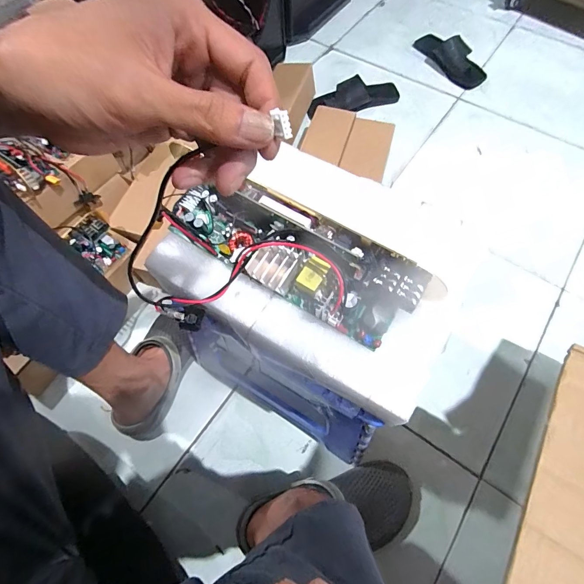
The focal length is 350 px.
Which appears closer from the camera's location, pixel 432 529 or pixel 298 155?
pixel 298 155

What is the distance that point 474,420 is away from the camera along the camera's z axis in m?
0.579

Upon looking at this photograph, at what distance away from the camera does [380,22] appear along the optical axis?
1.028m

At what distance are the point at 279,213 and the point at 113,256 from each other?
1.466ft

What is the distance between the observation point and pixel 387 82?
35.18 inches

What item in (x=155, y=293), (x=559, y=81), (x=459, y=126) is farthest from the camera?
(x=559, y=81)

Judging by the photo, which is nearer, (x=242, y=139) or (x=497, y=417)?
(x=242, y=139)

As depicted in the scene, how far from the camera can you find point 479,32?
97.8cm

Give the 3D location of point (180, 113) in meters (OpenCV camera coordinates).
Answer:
(-0.047, -0.076, 0.149)

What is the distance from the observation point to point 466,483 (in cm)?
53.4

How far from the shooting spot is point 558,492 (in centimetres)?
22.9

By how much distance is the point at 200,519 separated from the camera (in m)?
0.517

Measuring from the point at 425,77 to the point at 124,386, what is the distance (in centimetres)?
102.7

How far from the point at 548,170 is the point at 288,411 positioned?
0.786 m

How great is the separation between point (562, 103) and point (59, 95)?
3.827 ft

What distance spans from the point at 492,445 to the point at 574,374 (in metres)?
0.356

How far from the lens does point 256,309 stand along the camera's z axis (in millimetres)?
326

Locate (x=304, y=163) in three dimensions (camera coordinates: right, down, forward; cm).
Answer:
(1.4, -14.8, 40.2)

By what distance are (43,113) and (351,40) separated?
3.629 ft

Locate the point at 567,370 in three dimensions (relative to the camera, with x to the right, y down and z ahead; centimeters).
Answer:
(21.5, 6.1, 26.8)

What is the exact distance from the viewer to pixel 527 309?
648mm

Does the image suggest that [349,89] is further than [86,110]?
Yes

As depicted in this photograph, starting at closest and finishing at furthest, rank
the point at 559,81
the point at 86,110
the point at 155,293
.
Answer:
the point at 86,110 < the point at 155,293 < the point at 559,81
